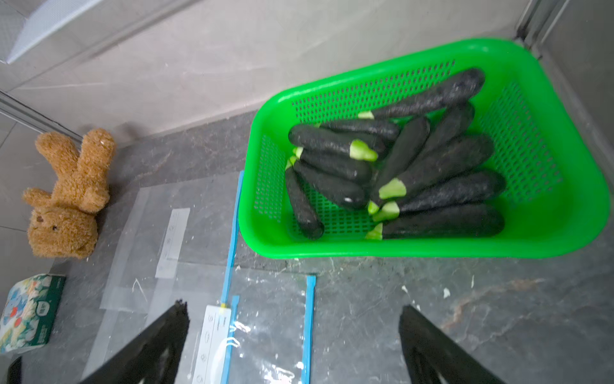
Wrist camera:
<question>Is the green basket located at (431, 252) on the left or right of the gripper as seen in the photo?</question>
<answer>right</answer>
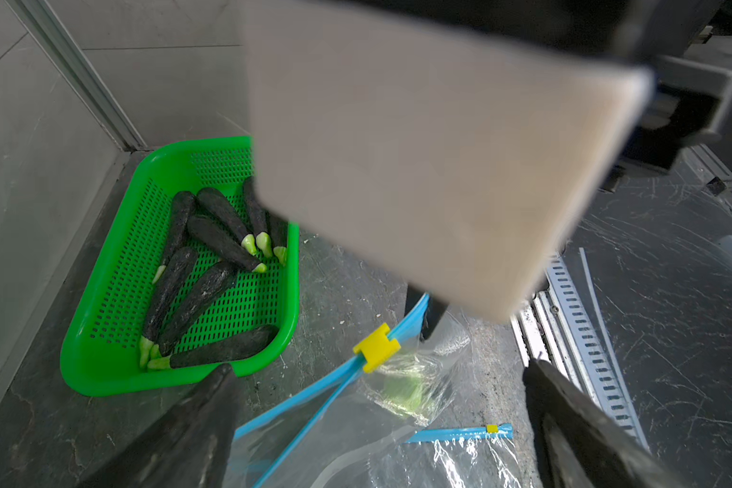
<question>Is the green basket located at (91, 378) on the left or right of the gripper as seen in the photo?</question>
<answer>left</answer>
